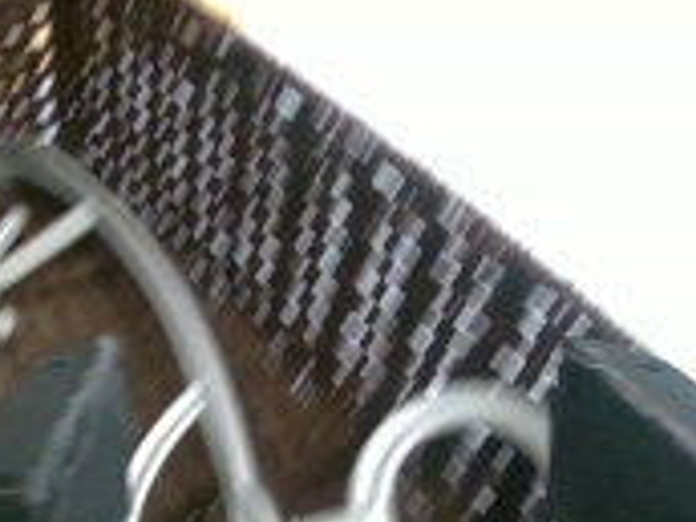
**Give the depth of the basket wall @ (297,208) relative to the camera. Answer in cm. Leave out the unit.**
29.6

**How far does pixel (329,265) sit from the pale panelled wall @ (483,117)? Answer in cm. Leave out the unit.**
not in frame

**Tell me the distance between pixel (604,265) and pixel (495,147). Answer in cm. Leave out the unit.**
9.3

**Depth of pixel (50,95) from the viewer? Answer in cm. Leave out the unit.**
37.7

